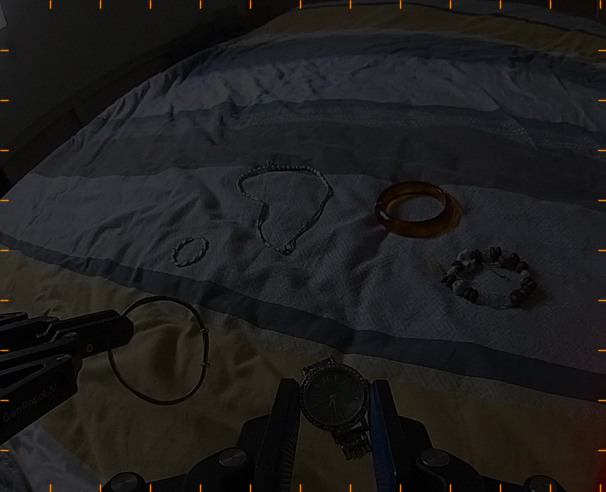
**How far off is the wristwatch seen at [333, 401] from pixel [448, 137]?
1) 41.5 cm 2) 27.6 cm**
1

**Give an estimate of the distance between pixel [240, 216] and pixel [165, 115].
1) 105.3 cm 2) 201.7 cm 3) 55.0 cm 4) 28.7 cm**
3

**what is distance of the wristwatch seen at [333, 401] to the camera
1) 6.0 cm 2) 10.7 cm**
2

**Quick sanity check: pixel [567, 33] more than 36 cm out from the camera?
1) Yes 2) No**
1

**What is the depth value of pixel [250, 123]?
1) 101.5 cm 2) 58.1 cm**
2

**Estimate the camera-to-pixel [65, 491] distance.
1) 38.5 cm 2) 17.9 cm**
2

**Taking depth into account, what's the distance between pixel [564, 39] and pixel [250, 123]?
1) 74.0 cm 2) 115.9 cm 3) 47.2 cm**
2

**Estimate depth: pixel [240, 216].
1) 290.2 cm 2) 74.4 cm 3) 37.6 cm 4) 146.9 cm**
3

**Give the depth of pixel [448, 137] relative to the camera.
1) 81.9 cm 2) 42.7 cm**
2

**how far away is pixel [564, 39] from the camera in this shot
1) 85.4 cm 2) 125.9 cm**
1

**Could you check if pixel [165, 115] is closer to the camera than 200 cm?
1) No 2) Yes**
2

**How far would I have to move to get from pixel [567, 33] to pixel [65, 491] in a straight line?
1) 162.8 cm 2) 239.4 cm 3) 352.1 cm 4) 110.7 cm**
1

